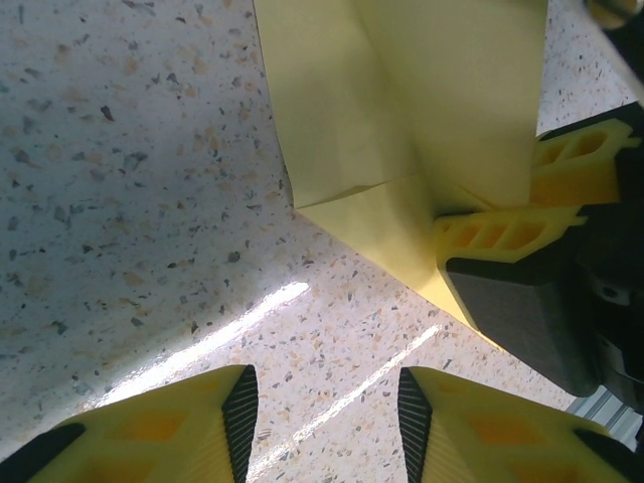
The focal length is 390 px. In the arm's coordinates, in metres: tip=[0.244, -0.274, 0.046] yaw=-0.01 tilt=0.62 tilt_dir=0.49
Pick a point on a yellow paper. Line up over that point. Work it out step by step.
Yellow paper: pixel (406, 100)
Going straight down, the gripper lands at: (266, 331)
Gap right in the picture ≈ 0.047 m
Gap up in the picture ≈ 0.072 m
Picture right, in the arm's axes = (cos(yaw), sin(yaw)) = (cos(-0.01), sin(-0.01)) = (1.000, -0.010)
Picture up, in the arm's axes = (-sin(yaw), cos(yaw)) = (0.010, 1.000)
Move = gap right × picture right + gap up × picture up = 0.047 × (1.000, -0.010) + 0.072 × (0.010, 1.000) = (0.048, 0.072) m
Target = tip + move = (0.244, -0.274) + (0.048, 0.072) = (0.292, -0.202) m
Length of the move = √(0.048² + 0.072²) = 0.087 m
Already lined up (within 0.02 m)? 0.087 ≥ 0.02, so no
